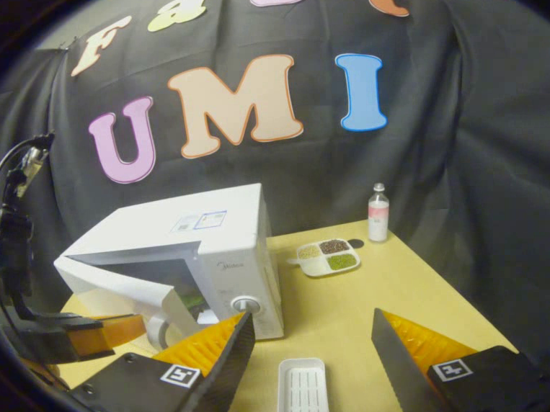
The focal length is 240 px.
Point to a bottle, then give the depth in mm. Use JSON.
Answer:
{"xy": [378, 221], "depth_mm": 602}

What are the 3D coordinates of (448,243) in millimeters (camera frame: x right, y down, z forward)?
(737, 171, 772)

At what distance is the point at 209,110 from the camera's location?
601 mm

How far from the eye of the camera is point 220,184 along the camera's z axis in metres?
0.70

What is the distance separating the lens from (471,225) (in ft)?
2.15

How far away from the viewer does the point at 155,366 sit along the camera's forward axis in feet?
0.20

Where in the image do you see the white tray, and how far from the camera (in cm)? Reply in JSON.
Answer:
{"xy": [303, 392], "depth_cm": 23.6}

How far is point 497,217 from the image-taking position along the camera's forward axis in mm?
530

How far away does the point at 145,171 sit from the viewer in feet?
2.17

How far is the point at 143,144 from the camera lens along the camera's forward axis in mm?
625

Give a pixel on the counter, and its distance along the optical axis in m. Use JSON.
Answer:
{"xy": [352, 315], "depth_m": 0.391}

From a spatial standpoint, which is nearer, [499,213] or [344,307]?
[344,307]

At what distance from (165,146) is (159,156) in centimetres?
4.1

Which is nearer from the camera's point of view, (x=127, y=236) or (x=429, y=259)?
(x=127, y=236)

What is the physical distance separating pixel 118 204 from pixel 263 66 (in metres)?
0.70

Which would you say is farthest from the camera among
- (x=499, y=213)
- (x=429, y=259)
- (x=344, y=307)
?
(x=429, y=259)

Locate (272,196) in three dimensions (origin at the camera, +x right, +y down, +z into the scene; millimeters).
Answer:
(-10, -32, 726)

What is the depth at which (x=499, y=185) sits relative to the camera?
0.50m

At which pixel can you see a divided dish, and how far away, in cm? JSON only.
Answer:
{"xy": [328, 256], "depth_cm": 58.8}

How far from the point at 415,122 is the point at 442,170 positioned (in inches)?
10.53

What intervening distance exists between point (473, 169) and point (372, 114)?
1.486ft

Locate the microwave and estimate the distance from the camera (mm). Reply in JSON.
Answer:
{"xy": [193, 258], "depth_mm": 322}
